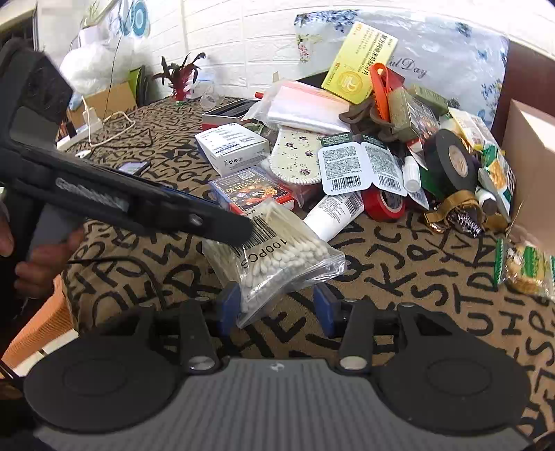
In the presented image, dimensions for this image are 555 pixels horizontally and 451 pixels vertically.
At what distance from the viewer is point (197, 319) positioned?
3.01 inches

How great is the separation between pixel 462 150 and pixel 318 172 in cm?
17.1

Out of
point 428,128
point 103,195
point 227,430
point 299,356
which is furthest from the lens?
point 428,128

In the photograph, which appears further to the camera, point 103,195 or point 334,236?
point 334,236

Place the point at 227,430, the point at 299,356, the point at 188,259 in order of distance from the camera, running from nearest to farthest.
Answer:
the point at 227,430 → the point at 299,356 → the point at 188,259

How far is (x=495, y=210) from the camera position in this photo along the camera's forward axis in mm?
195

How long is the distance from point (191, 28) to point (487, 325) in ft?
3.65

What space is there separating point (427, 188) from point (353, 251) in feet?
0.36

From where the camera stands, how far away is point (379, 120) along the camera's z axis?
0.763 ft

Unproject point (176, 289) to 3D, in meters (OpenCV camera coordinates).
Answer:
(-0.081, 0.048, 0.186)

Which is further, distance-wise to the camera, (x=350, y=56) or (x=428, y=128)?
(x=350, y=56)

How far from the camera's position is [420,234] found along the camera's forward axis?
0.22 metres

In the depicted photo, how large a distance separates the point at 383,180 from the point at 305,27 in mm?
495

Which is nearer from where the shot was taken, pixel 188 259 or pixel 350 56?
pixel 188 259

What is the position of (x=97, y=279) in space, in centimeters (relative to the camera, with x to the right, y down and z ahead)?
(-17.0, 4.7, 19.3)

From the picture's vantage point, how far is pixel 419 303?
0.16m

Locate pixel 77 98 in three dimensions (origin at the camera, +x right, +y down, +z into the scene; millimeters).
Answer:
(-872, -560, 748)

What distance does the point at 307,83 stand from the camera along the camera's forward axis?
13.48 inches

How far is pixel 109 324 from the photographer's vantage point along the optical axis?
6.5 cm

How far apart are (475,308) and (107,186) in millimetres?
239

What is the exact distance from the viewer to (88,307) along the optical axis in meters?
0.17

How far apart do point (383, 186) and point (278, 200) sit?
0.320ft

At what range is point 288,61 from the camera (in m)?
0.58
